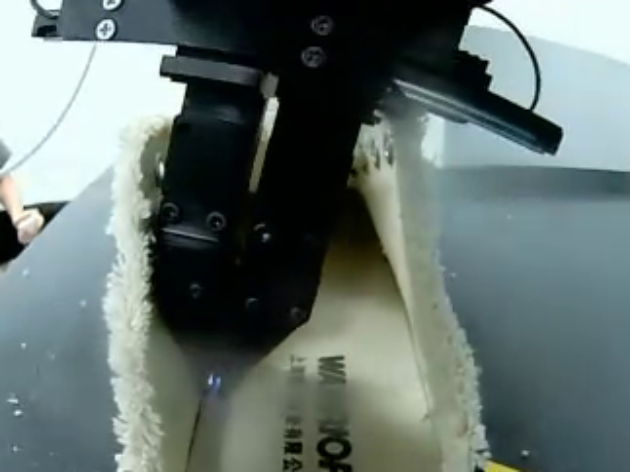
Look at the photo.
Operator: Quick one: depth of pixel (235, 170)?
Robot: 3.7 inches
Operator: Distance of pixel (123, 22) relative to pixel (235, 170)?
Robot: 1.8 inches
Operator: Check: pixel (209, 158) nearer than 6 inches to camera? Reply YES or NO.
Robot: YES
Operator: What's the distance from my viewpoint to pixel (123, 22)?
Robot: 3.2 inches
Operator: Could you estimate how far pixel (67, 264) is from the camera?
Robot: 10.4 inches
